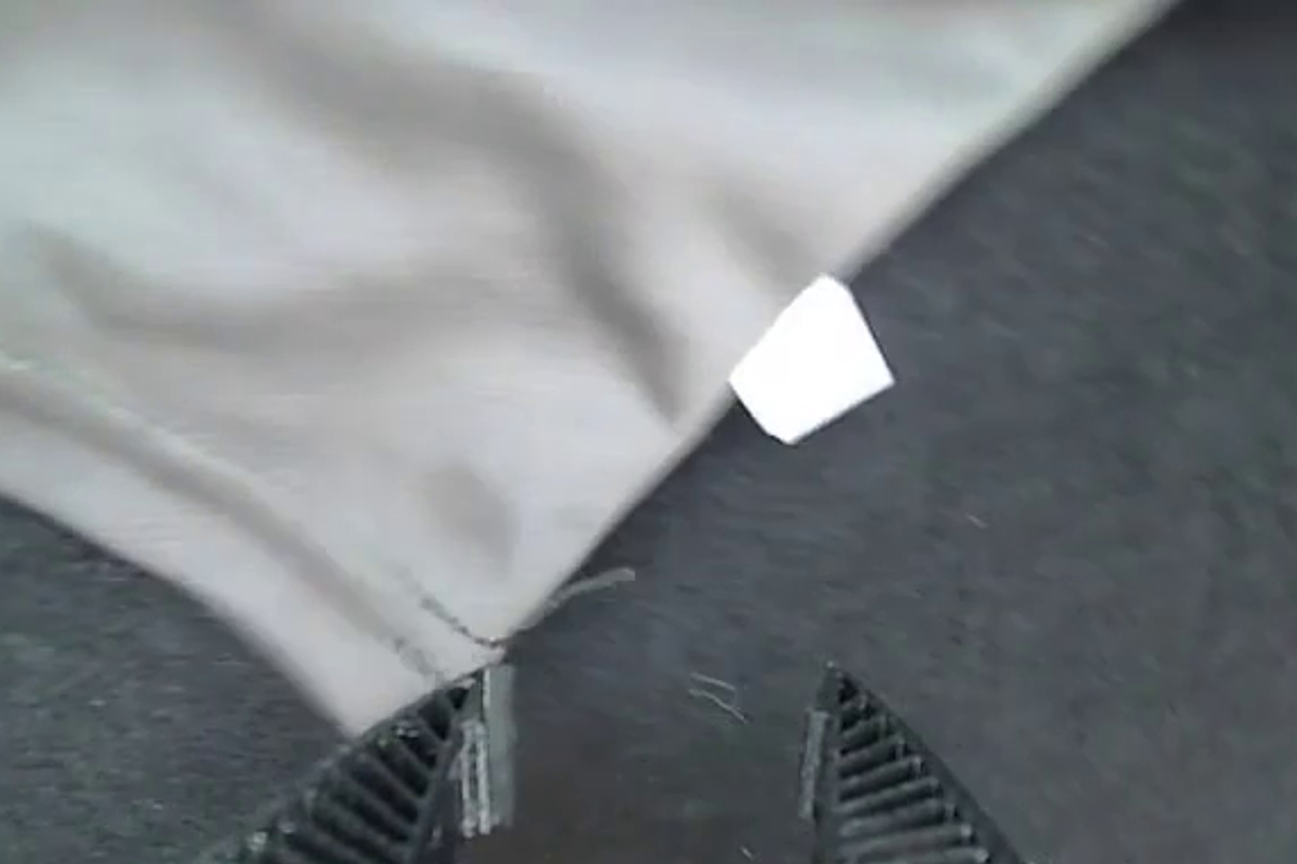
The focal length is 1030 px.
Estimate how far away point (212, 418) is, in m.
0.159
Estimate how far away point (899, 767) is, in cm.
10.5
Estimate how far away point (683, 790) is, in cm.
21.8
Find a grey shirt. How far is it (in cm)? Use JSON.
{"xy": [348, 273], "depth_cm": 15.3}
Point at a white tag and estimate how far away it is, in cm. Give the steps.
Location: (815, 366)
Edge pixels: (739, 401), (867, 325)
Span in the image = √((867 - 739)² + (401 - 325)²) = 149 px
True span ≈ 2.5 cm
Depth = focal length · true span / span in the image = 1030 · 2.5 / 149 = 17.3 cm
